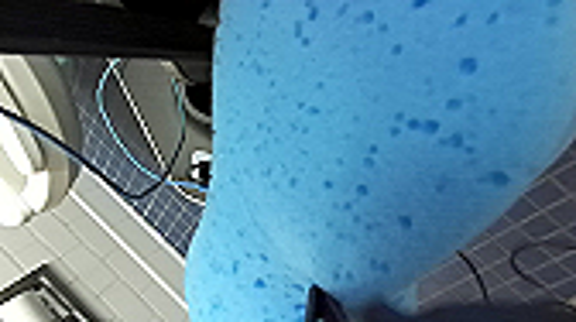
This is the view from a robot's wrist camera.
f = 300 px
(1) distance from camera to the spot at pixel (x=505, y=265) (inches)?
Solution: Seen from the camera, the spot at pixel (x=505, y=265) lies at a depth of 23.7 inches.
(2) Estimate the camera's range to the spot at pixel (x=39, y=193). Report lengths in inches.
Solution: The distance between the lens and the spot at pixel (x=39, y=193) is 20.1 inches.
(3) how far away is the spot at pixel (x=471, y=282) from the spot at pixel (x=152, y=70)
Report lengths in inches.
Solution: The Euclidean distance from the spot at pixel (x=152, y=70) to the spot at pixel (x=471, y=282) measures 29.9 inches.
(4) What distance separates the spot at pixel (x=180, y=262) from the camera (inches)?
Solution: The spot at pixel (x=180, y=262) has a depth from the camera of 43.6 inches.
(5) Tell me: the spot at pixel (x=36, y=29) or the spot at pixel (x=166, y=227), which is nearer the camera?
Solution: Looking at the spot at pixel (x=36, y=29) and the spot at pixel (x=166, y=227), what sits nearer the lens is the spot at pixel (x=36, y=29).
